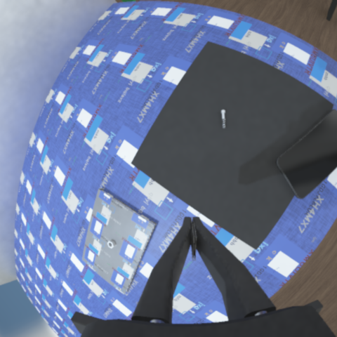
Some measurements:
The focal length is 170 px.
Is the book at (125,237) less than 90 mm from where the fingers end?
No
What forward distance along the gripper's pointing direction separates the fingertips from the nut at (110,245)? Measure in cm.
11.1 cm
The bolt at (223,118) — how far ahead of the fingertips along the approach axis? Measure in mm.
91 mm
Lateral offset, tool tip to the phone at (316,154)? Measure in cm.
Right by 18.1 cm
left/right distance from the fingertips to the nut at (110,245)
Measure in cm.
Left by 14.0 cm
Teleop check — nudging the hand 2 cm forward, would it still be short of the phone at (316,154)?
Yes
